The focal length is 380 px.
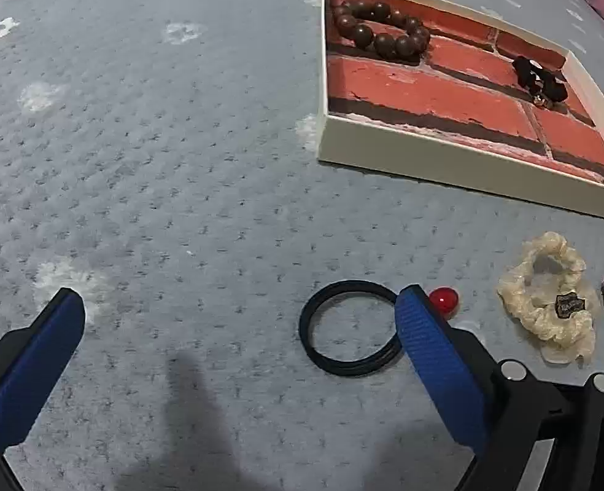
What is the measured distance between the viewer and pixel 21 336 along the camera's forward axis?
0.074 metres

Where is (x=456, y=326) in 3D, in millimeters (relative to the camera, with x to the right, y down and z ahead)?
(82, 44, 185)

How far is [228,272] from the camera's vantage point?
0.176m

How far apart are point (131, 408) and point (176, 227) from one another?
0.091 m

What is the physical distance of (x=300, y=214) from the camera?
20.1 centimetres

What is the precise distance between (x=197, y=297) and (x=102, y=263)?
0.161 ft

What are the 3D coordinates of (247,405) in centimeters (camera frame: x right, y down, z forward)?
(-2.0, 6.8, 14.9)

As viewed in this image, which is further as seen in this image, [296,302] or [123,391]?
[296,302]

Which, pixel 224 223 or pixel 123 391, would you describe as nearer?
pixel 123 391

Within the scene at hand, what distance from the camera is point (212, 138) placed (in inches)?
8.48

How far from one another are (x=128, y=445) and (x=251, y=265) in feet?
0.330

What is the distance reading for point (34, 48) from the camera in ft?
0.761

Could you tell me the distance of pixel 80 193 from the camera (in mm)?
178

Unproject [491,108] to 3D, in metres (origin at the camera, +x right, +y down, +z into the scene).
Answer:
(0.169, -0.109, 0.285)

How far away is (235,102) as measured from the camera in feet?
0.768

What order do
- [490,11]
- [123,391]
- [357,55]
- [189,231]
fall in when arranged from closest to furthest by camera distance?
[123,391], [189,231], [357,55], [490,11]

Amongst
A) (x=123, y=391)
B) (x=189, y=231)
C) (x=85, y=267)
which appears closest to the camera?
(x=123, y=391)

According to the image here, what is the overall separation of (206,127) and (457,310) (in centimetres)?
18.0

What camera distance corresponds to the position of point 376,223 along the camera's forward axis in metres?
0.207

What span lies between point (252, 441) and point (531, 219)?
0.727 ft

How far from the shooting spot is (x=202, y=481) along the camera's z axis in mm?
128

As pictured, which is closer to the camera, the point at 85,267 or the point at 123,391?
the point at 123,391

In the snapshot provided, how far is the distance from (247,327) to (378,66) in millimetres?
234
